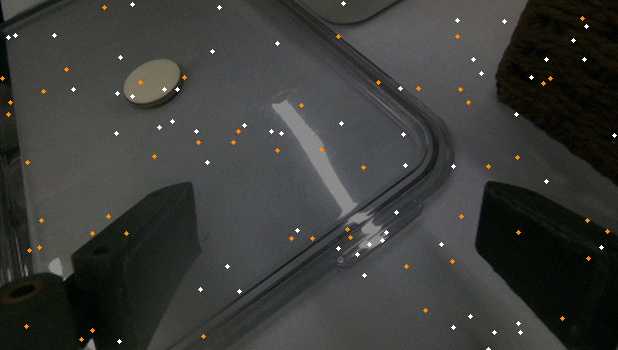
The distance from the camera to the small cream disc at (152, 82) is 18.5cm.
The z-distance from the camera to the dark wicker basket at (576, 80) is 11.6cm.
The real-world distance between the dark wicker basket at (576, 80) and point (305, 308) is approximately 13.0cm.
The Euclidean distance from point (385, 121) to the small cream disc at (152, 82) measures 13.6cm.
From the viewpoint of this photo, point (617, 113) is 11.0cm away.
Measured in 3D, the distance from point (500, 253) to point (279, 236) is 8.1cm.
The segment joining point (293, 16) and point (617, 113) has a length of 16.9cm.
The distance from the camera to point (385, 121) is 15.3cm.
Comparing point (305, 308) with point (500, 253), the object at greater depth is point (305, 308).
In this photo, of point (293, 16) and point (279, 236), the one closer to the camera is point (279, 236).
